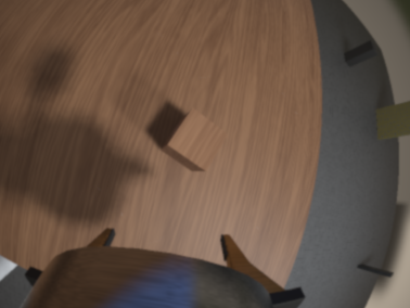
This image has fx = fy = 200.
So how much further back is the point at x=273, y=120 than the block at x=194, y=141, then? approx. 3 in
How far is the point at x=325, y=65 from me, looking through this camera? approx. 65 in
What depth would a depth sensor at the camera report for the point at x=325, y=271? approx. 56 in
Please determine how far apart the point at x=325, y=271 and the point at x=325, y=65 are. approx. 81 in
